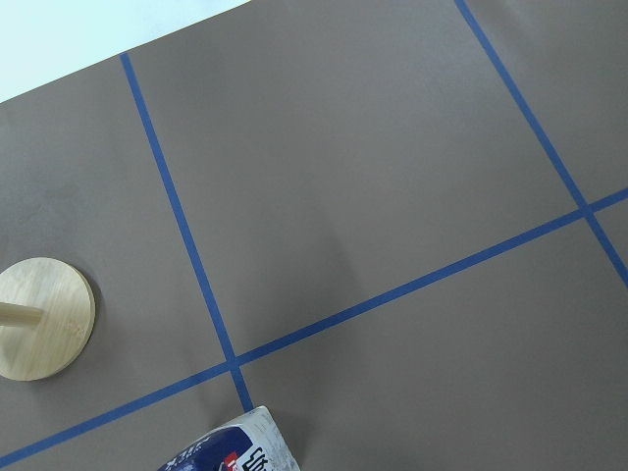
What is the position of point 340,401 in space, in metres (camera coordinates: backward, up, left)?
(-0.452, -0.162, -0.026)

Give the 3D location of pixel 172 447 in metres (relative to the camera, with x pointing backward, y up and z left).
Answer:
(-0.453, -0.208, 0.141)

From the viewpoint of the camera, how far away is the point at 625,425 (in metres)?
0.429

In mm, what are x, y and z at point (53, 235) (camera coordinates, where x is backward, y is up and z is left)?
(-515, 4, 295)

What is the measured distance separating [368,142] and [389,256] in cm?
13.2

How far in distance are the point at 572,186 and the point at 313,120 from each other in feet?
0.955

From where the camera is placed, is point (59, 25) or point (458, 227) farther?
point (59, 25)

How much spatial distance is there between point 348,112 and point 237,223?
7.08 inches

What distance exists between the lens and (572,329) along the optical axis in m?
0.453

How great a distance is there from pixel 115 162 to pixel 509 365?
482 mm

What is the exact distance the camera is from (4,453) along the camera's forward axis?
46.2 centimetres

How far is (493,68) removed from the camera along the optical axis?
1.727 feet

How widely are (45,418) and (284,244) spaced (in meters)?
0.303

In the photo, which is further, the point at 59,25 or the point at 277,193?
the point at 59,25

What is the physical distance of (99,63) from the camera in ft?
1.855

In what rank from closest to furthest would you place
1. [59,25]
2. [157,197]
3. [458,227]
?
[458,227] < [157,197] < [59,25]

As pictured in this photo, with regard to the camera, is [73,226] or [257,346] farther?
[73,226]

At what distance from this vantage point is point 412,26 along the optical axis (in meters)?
0.546

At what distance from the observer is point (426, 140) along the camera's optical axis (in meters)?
0.511

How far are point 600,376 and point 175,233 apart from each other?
458 mm

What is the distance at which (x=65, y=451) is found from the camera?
459 millimetres

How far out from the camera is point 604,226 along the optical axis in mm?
474

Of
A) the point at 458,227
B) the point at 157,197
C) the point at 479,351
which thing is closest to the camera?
the point at 479,351
